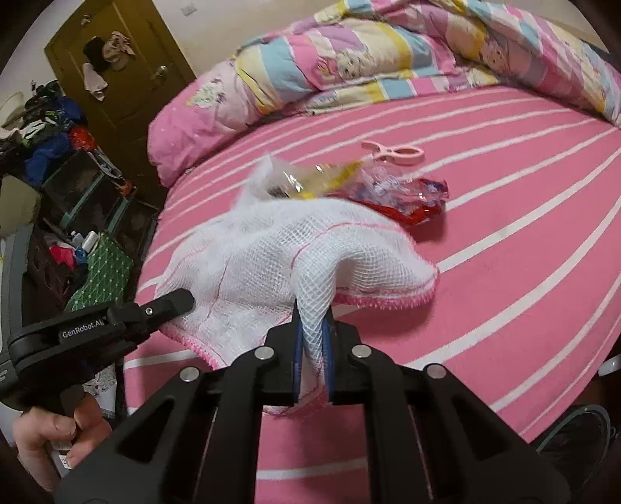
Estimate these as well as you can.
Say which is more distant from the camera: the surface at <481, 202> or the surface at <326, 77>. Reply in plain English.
Between the surface at <326, 77> and the surface at <481, 202>, the one that lies farther from the camera is the surface at <326, 77>.
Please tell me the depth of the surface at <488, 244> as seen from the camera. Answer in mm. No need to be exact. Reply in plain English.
From where the picture was taken, the surface at <488, 244> is about 173 mm away.
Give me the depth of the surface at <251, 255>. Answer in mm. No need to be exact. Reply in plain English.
The distance from the camera to the surface at <251, 255> is 130 mm.
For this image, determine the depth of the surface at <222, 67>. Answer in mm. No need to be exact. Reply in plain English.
Measured from the camera, the surface at <222, 67> is 480 mm away.
